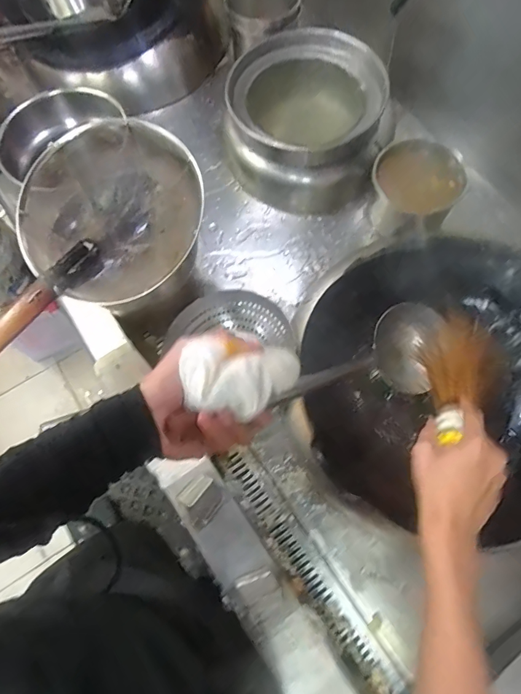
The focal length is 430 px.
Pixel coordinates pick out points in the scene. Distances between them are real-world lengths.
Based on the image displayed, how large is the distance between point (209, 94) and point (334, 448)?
90.6cm

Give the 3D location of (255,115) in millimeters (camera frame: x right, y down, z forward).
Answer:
(-11, -504, 931)

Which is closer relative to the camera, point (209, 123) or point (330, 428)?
point (330, 428)

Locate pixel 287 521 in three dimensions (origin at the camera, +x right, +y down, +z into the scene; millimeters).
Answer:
(46, 298, 730)

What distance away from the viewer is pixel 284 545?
0.718 metres

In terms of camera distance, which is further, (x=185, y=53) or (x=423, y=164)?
(x=185, y=53)

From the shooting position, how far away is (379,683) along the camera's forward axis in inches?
25.25

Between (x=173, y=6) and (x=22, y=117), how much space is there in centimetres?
50.3

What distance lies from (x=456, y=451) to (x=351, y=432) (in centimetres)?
24.6

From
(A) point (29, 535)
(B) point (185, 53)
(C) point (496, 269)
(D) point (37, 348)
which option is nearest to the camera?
(A) point (29, 535)

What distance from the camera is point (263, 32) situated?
3.251 ft

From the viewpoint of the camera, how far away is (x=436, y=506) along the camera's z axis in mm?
423

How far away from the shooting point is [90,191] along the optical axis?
70.1 cm

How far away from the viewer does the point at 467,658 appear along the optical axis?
1.122ft

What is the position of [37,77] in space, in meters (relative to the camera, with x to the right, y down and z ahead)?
(-0.542, -0.657, 1.040)

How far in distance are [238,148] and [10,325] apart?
0.632 metres

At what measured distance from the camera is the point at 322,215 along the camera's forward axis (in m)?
0.928

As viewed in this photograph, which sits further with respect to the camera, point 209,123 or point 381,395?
point 209,123

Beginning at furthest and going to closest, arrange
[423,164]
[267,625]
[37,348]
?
[37,348] > [423,164] > [267,625]

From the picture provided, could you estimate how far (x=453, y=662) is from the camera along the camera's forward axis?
1.124ft

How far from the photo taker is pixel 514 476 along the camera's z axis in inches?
24.61

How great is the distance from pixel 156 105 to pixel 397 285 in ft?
2.673

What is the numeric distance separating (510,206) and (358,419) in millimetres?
614
